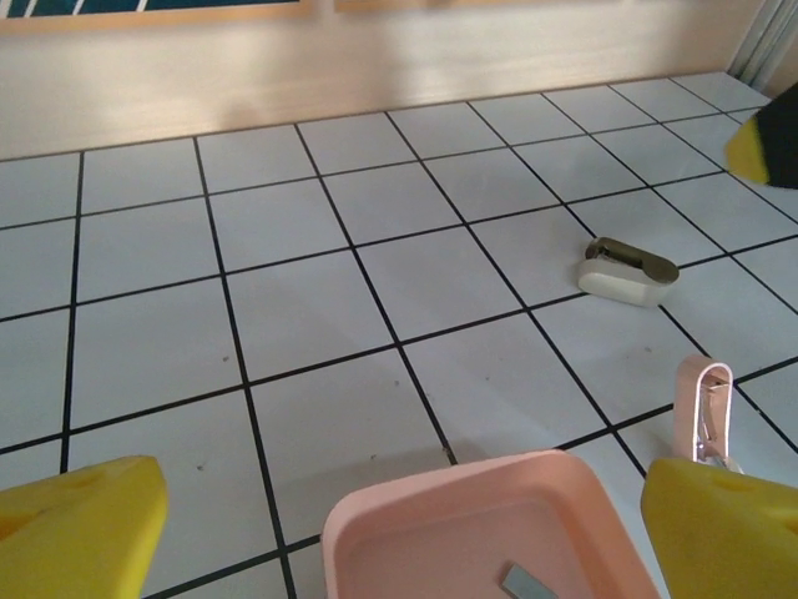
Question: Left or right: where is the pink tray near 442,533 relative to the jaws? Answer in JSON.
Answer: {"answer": "right"}

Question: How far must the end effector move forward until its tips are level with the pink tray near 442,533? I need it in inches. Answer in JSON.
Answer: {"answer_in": 4.0}

